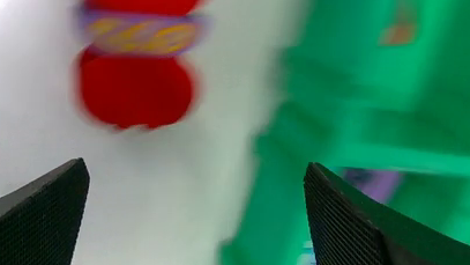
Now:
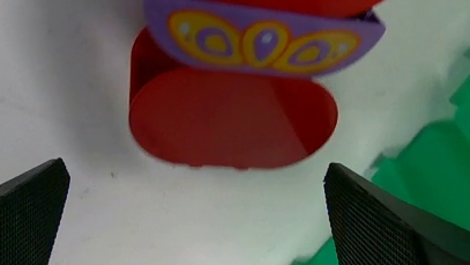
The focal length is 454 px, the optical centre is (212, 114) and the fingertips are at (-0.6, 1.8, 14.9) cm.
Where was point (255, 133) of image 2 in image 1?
[148, 98]
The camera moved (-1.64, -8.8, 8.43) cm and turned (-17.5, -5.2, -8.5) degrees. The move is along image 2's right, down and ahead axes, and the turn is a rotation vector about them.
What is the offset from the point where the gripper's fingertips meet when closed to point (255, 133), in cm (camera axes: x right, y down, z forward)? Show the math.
Same point in image 1: (148, 98)
Lens distortion: small
With the camera's turn undone = (148, 98) rotated by (17.5, 5.2, 8.5) degrees = (201, -53)
Disparity in y = -53 - 133 = -186 px
Pixels from centre = -53 - 114 = -167 px
Depth = (focal length * move down - pixels from centre * move ahead) / disparity = (454 * (-8.8) - (-167) * 8.43) / (-186) = (-3995.2 - (-1407.81)) / (-186) = -2587.39 / (-186) = 13.9 cm
Right of the camera = (x - centre x) * depth / focal length = (255 - 212) * 13.9 / 454 = 1.3 cm
Down from the camera = (y - centre y) * depth / focal length = (133 - 114) * 13.9 / 454 = 0.6 cm
Offset = (right, down, depth) - fingertips = (1.3, 0.6, 13.9) - (-0.6, 1.8, 14.9) = (1.9, -1.2, -1.0) cm
Between the fingers? maybe
